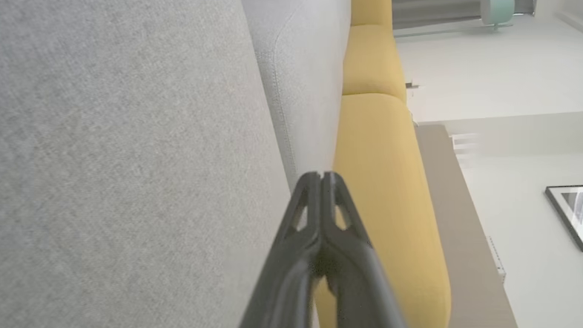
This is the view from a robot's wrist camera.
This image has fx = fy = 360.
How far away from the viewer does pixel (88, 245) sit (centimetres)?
roughly 16.5cm
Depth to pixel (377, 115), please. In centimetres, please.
roughly 157.3cm
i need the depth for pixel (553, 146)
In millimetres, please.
roughly 1989mm
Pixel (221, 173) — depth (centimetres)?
roughly 28.6cm
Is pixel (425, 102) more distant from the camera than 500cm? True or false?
false
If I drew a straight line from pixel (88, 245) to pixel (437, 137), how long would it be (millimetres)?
roughly 1942mm
